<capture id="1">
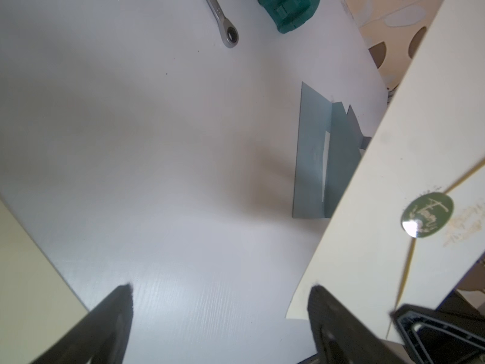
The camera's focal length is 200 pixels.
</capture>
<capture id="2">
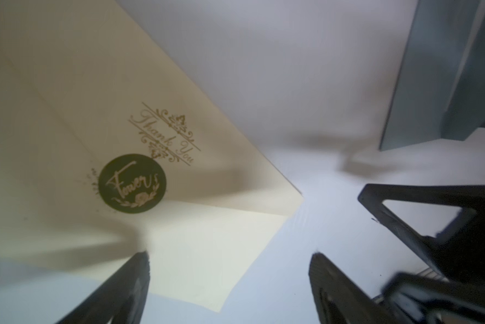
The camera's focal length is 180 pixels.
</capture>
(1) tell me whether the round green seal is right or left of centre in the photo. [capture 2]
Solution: Left.
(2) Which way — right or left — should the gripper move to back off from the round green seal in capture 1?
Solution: Left.
